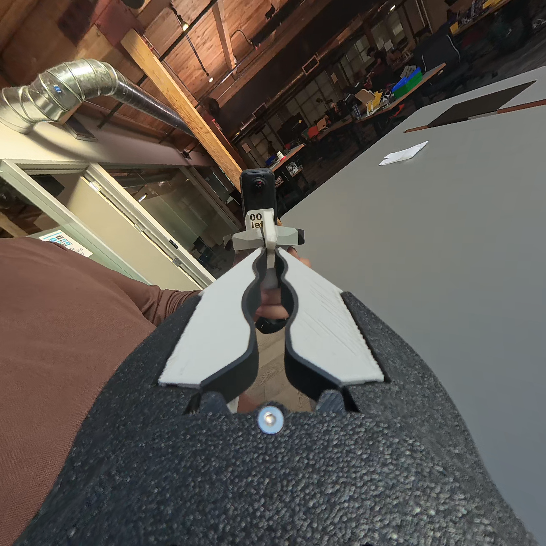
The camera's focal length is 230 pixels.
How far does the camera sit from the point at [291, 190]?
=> Around 4.12 m.
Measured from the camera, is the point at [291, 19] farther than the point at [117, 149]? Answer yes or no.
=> Yes
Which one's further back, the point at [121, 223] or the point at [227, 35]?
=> The point at [227, 35] is farther.
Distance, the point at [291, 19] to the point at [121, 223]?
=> Somewhere around 5.59 m.
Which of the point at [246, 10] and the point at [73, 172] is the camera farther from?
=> The point at [246, 10], it's more distant.
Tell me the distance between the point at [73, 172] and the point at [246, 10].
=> Best guess: 4.66 m.
